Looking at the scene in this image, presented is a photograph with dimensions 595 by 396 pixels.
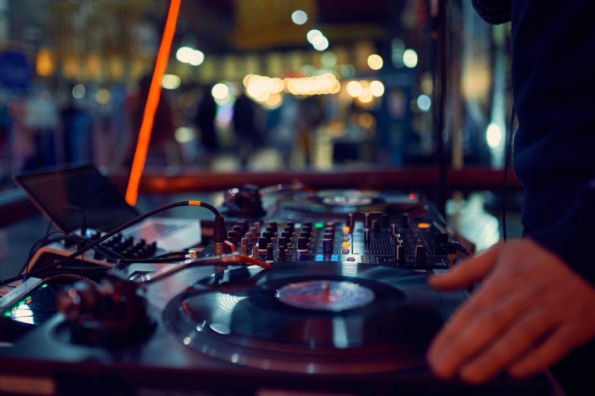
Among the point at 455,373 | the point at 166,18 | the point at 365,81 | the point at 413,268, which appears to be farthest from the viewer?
the point at 365,81

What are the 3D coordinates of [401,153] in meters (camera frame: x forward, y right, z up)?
(7.78, 1.53, 0.66)

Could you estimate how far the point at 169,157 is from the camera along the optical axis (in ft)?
22.7

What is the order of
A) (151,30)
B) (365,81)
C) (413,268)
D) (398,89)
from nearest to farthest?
(413,268)
(398,89)
(151,30)
(365,81)

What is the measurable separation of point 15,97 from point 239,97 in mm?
4085

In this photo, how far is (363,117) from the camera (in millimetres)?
13109

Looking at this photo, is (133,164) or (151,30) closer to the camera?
(133,164)

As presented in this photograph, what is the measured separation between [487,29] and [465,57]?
6.74 ft

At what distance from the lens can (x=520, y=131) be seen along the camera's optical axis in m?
0.79

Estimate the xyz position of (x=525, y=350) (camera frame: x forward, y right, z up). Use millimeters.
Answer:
(444, 192, -129)

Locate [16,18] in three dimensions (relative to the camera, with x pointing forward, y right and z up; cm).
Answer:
(670, -356, 228)

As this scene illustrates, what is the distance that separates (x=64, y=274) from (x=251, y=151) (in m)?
9.35

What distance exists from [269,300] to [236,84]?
16130 mm

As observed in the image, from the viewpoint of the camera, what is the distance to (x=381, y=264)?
774 mm

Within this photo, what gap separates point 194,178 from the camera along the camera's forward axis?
237 centimetres

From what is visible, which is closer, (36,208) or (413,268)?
(413,268)

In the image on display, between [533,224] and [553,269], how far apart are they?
33cm

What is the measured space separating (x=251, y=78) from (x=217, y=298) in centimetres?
1578

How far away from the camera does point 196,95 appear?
1583cm

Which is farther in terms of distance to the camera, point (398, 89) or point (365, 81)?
point (365, 81)

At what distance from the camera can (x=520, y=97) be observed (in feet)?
2.52

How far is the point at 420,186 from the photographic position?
7.53 ft

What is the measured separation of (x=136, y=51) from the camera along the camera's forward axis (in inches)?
317
